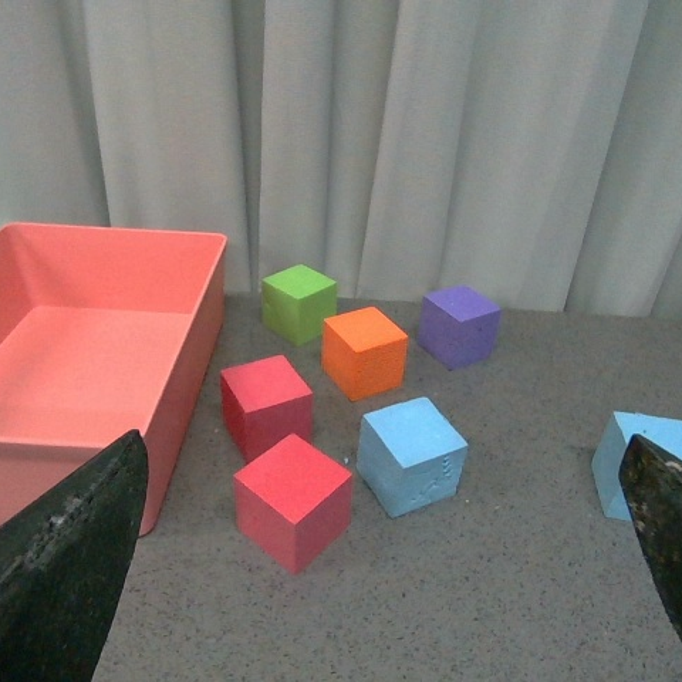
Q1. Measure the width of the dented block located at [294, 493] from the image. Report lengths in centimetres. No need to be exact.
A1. about 8 cm

